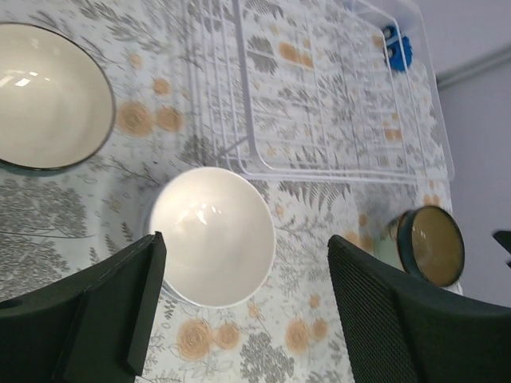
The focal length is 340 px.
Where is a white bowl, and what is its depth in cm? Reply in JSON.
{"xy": [211, 215], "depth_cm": 34.5}
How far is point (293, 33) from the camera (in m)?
0.55
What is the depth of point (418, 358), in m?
0.07
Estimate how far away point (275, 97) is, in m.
0.49
